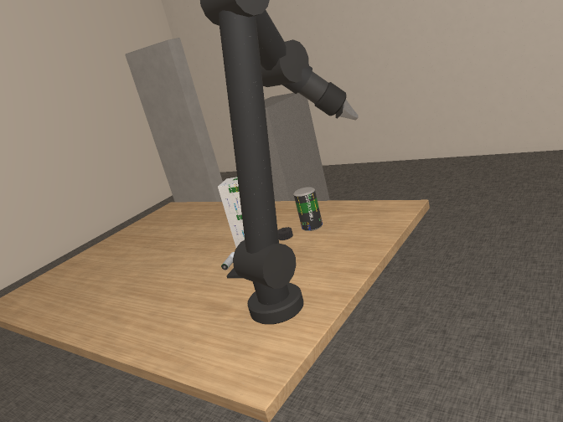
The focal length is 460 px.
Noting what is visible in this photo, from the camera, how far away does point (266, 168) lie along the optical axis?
937 mm

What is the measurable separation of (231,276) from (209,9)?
0.665m

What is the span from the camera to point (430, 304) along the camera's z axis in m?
2.196

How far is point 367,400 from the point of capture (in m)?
1.733

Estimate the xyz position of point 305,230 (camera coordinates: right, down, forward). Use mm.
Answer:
(73, 60, 1418)

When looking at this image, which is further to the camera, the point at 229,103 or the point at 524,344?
the point at 524,344

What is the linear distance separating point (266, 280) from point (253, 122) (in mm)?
318

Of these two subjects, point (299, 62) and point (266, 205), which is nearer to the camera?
point (266, 205)

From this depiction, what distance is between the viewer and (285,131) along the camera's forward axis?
2.466 m

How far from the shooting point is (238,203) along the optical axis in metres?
1.359

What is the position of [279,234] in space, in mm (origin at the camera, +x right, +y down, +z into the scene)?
(-7, 72, 1394)

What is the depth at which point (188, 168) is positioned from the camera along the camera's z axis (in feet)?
9.567

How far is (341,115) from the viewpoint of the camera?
1.141 meters

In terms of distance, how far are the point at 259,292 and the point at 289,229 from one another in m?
0.425

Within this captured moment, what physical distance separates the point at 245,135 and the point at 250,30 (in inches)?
7.74

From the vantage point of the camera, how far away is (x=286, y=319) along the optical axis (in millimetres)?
986
